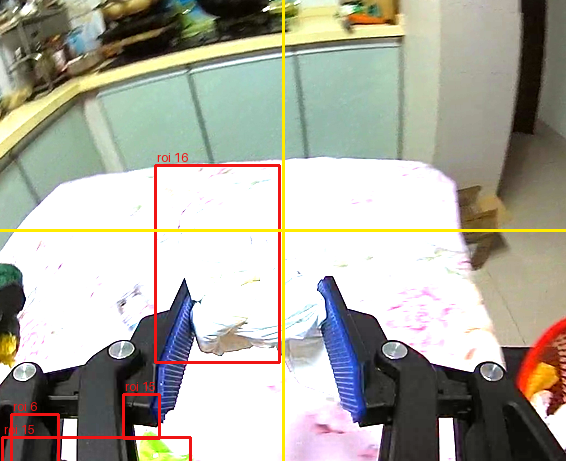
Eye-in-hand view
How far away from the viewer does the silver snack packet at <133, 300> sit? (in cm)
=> 28.8
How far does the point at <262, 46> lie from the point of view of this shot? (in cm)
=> 98.9
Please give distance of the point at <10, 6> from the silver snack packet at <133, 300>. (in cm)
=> 143.1
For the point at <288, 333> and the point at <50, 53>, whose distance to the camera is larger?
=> point at <50, 53>
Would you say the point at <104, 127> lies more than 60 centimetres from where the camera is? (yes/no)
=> yes
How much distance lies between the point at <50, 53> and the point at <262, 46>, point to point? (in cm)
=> 95.8
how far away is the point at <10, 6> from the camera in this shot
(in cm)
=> 77.3
